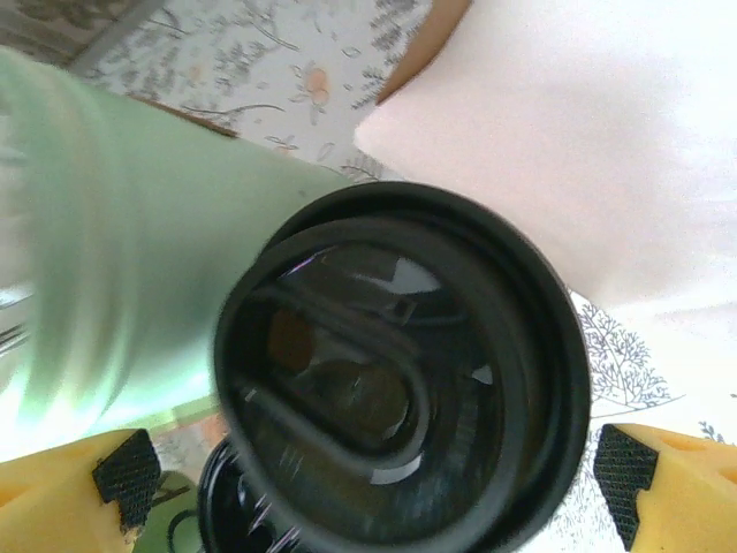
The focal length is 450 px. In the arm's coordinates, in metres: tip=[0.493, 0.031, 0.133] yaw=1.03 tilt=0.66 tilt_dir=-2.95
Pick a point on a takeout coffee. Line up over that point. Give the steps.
Takeout coffee: pixel (403, 381)
Where the gripper would land: (377, 447)
Gap right in the image: about 0.007 m
Gap up in the image: about 0.015 m
Image right, in the arm's axes = (cos(yaw), sin(yaw)) = (cos(1.03), sin(1.03)) = (0.515, 0.857)
Image up, in the arm's axes = (-sin(yaw), cos(yaw)) = (-0.857, 0.515)
Move = gap right * image right + gap up * image up = 0.007 * (0.515, 0.857) + 0.015 * (-0.857, 0.515) = (-0.009, 0.014) m
Goal = tip + move = (0.493, 0.031) + (-0.009, 0.014) = (0.484, 0.045) m
Length of the move = sqrt((-0.009)^2 + 0.014^2) = 0.017 m
Lined up before the move (within 0.02 m)? 0.017 < 0.02, so yes
